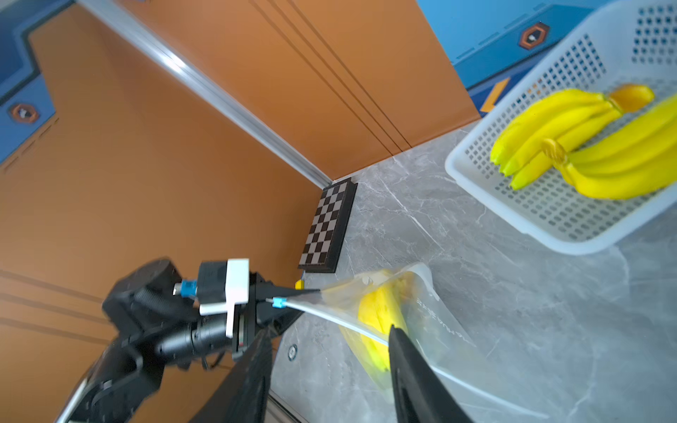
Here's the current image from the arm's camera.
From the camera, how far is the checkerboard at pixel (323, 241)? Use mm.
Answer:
762 mm
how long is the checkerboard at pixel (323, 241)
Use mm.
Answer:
316 mm
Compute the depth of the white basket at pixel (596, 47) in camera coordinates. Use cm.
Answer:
40.1 cm
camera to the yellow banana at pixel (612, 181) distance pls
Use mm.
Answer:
313 mm
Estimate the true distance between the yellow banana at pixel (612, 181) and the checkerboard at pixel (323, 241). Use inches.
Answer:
24.2 in
